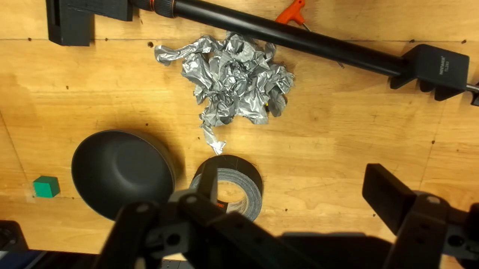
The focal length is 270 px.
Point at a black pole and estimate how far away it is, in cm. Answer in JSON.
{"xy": [286, 36], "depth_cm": 36.3}
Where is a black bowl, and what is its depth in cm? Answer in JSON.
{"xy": [122, 161], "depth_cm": 50.2}
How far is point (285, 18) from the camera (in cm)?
37.8
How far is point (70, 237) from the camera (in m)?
0.600
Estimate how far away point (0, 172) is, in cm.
54.6
